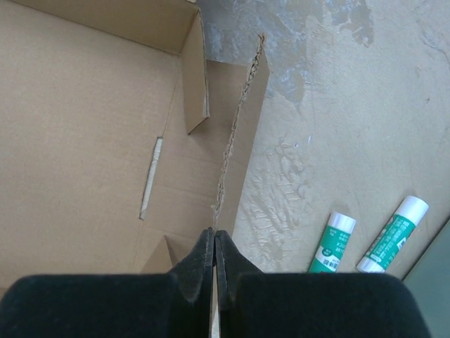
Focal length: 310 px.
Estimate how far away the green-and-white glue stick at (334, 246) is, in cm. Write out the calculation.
Real size ≈ 1.9 cm
Edge pixels: (321, 241), (343, 250)
Size in the image = √((343 − 321)² + (250 − 241)²) = 24 px
Depth = focal length × real size / size in the image = 310 × 1.9 / 24 = 24.5 cm
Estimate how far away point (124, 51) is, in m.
0.205
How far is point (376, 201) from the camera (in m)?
0.271
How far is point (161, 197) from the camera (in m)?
0.214
